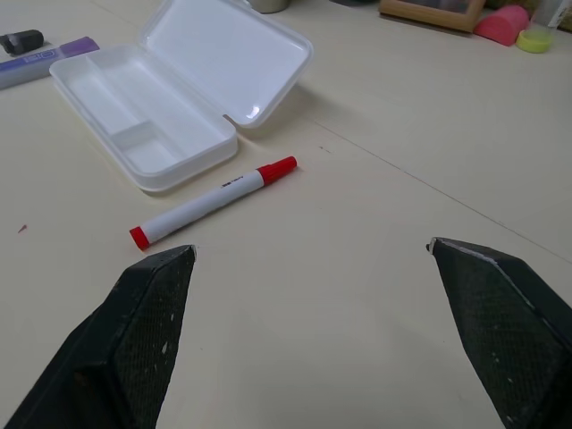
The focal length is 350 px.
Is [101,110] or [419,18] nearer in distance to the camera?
[101,110]

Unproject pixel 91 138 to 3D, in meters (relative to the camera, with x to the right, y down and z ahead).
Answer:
(-0.162, -0.067, 0.297)

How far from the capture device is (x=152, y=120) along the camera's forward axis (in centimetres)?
30.3

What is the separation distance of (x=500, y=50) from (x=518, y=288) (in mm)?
505

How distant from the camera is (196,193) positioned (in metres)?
0.27

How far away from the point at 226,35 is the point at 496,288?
327mm

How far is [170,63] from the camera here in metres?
0.35

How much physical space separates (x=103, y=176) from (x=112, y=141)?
3.4 cm

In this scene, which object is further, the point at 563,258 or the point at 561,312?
the point at 563,258

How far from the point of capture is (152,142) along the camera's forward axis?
0.29 meters

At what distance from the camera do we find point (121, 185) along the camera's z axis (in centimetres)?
26.7

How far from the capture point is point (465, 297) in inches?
3.35

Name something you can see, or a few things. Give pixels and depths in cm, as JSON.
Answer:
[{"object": "red marker", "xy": [212, 203], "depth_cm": 25.3}]

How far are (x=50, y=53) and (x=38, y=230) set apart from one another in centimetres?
22.8

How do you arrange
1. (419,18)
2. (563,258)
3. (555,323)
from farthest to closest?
(419,18) > (563,258) > (555,323)

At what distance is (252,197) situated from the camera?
0.27m

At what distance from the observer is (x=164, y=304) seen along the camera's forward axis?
0.257 ft

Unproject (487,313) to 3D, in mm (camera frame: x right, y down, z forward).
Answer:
(45, 21, 76)
